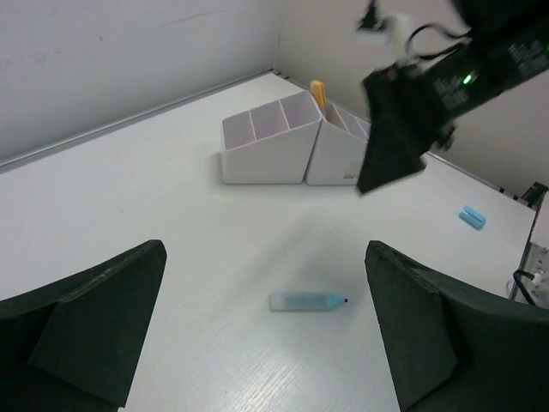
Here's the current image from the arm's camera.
Please report the distance between the lens and the surface at column 85, row 279.
=> Approx. 9.8cm
Please report the distance between the lens and the surface at column 255, row 234.
=> Approx. 50.2cm
Please report the distance between the lens and the surface at column 485, row 312.
=> Approx. 6.8cm
